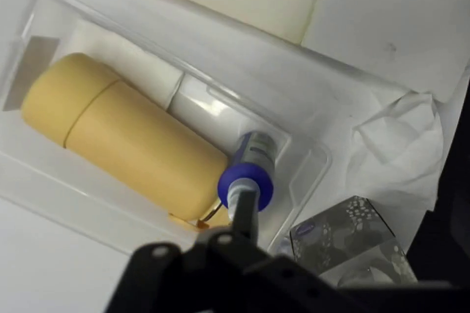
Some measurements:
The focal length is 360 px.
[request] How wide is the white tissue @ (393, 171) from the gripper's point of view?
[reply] 0.111 meters
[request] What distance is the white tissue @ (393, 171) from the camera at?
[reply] 0.474 meters
